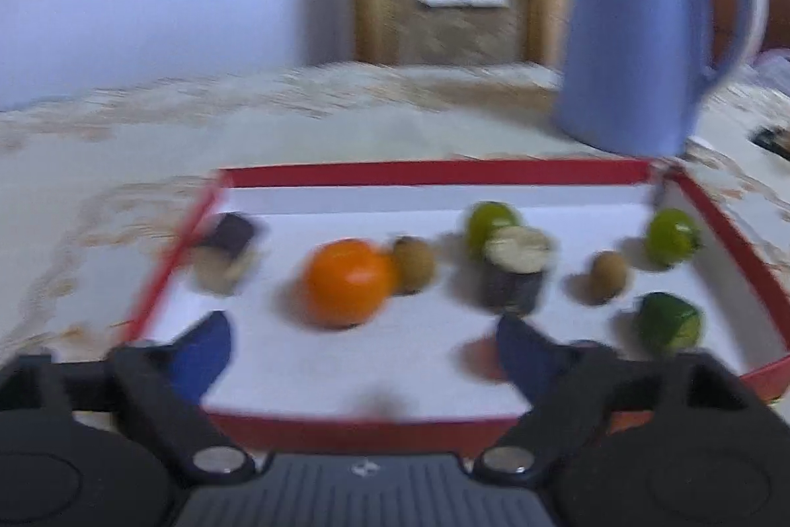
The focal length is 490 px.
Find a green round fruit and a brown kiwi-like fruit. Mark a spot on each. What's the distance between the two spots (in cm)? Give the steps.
Green round fruit: at (674, 238), depth ≈ 24.5 cm
Brown kiwi-like fruit: at (413, 256), depth ≈ 24.6 cm
Difference in the image plane ≈ 15.6 cm
Depth difference = 24.6 - 24.5 = 0.1 cm
Straight-line distance = √(difference in the image plane² + depth difference²) = √(15.6² + 0.1²) = 15.6 cm
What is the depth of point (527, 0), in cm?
89.8
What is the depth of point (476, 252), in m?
0.264
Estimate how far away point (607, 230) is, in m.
0.293
